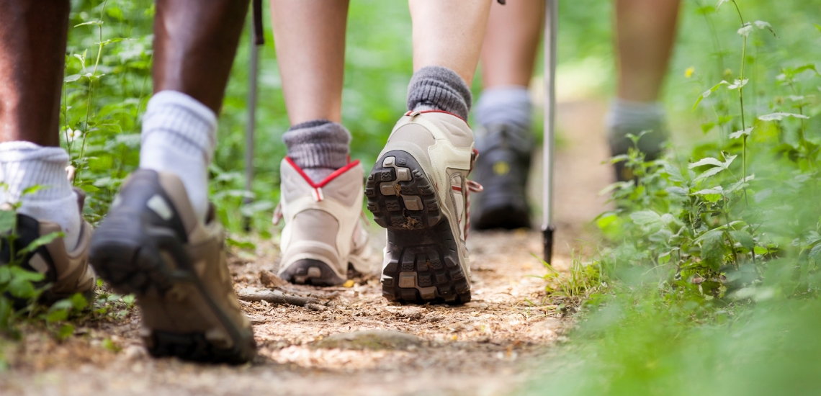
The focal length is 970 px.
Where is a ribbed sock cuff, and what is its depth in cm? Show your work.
Position in the image: (181, 123)
Edge pixels: (147, 106), (216, 141)
Apparent size = sqrt((216 - 147)^2 + (141 - 106)^2) = 77 px
True size: about 8.4 cm
Distance = focal length * true size / apparent size = 970 * 8.4 / 77 = 105.8 cm
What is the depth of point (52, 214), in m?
1.179
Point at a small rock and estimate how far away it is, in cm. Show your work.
Position in the image: (370, 340)
Edge pixels: (315, 344), (421, 340)
Apparent size = sqrt((421 - 315)^2 + (344 - 340)^2) = 106 px
True size: about 13.1 cm
Distance = focal length * true size / apparent size = 970 * 13.1 / 106 = 119.9 cm
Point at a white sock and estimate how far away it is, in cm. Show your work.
Position in the image: (181, 143)
Edge pixels: (164, 91), (204, 220)
Apparent size = sqrt((204 - 164)^2 + (220 - 91)^2) = 135 px
True size: about 14.7 cm
Distance = focal length * true size / apparent size = 970 * 14.7 / 135 = 105.6 cm
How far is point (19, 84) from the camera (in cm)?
119.4
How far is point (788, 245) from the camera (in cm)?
131.7
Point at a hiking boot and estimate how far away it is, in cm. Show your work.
Position in the image: (171, 271)
Edge pixels: (124, 184), (224, 361)
Apparent size = sqrt((224 - 124)^2 + (361 - 184)^2) = 203 px
True size: about 21.3 cm
Distance = focal length * true size / apparent size = 970 * 21.3 / 203 = 101.8 cm
